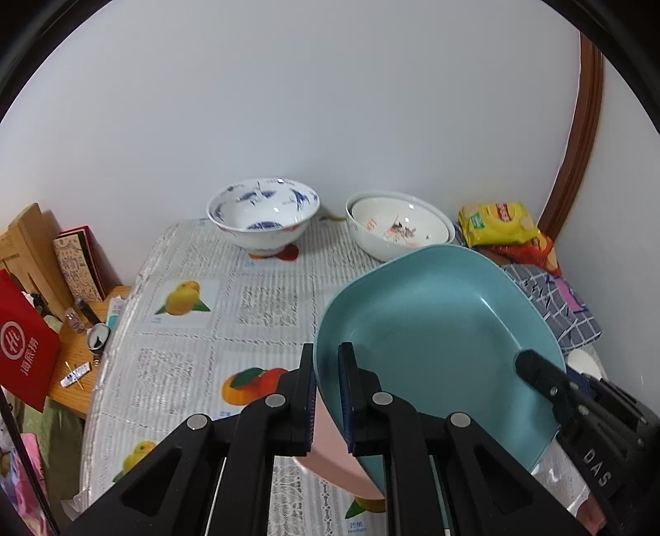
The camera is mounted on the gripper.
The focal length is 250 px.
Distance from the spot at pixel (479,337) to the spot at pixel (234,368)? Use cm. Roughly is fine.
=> 25
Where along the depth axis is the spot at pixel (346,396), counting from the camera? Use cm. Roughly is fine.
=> 8
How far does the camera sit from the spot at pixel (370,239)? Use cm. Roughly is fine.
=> 36
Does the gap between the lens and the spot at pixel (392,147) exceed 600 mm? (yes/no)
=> No
